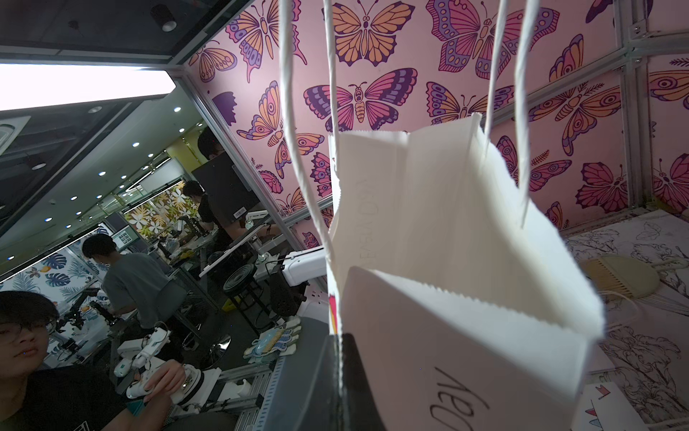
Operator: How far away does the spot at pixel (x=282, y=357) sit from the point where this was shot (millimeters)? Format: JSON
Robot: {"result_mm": 893}
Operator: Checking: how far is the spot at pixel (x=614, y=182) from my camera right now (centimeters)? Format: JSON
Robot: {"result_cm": 69.0}
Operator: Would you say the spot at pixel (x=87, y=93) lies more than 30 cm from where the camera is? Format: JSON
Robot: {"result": true}
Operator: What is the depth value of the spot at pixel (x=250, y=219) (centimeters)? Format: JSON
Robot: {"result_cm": 101.9}
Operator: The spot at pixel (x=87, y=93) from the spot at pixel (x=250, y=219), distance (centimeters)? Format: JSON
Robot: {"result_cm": 62.1}
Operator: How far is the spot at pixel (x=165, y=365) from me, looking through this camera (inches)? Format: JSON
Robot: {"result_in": 32.4}
